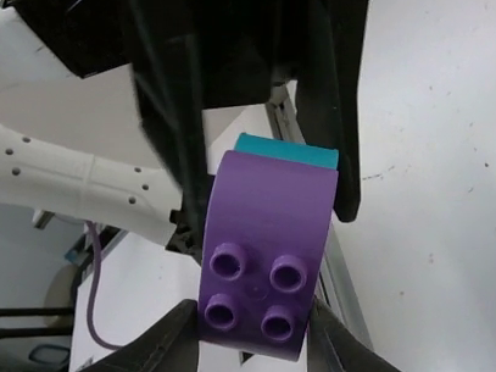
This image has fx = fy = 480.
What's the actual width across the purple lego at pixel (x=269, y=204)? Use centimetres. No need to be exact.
3
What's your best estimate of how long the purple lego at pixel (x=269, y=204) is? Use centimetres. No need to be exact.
5
